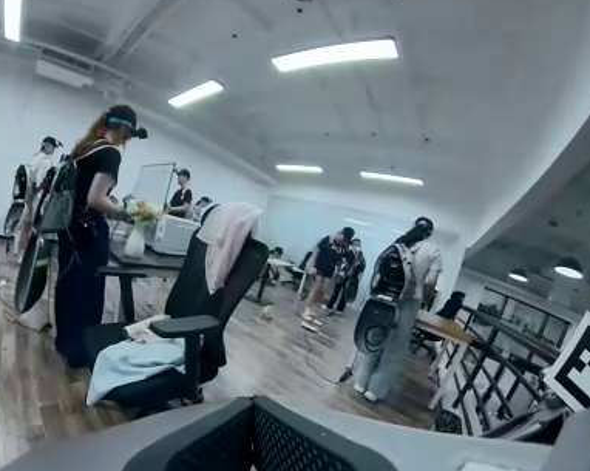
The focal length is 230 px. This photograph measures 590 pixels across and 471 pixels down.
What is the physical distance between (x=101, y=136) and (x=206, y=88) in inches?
101.71

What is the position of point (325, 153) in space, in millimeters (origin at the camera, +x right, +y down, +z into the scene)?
(806, -2139, 6164)

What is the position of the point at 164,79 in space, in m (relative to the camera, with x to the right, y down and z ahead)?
(-2.348, -3.147, 3.801)

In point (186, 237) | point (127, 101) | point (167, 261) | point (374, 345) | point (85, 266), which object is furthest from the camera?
point (127, 101)

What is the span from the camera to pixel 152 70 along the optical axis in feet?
11.492

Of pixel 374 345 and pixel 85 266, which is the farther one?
pixel 374 345

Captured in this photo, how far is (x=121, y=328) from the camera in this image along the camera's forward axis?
2.687ft

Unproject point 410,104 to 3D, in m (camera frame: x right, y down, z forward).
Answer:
(1.919, -2.189, 3.643)

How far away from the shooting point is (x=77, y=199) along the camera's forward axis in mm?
891

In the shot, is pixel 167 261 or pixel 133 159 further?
pixel 133 159

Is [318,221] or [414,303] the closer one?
[414,303]

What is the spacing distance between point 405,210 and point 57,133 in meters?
7.012

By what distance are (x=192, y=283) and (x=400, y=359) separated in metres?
1.749

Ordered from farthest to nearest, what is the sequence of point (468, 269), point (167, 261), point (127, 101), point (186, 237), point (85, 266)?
point (468, 269), point (127, 101), point (186, 237), point (167, 261), point (85, 266)

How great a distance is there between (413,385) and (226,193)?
530.5 centimetres

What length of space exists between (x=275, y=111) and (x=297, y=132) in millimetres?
814

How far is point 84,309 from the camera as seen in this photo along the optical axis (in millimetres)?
934

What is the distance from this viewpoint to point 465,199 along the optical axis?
16.026ft

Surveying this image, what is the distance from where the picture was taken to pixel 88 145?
950 millimetres

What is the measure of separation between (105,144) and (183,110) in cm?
411.6

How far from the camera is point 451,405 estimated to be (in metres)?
1.745

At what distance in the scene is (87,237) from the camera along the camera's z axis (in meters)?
0.918

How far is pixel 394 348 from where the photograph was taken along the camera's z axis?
1.732 m
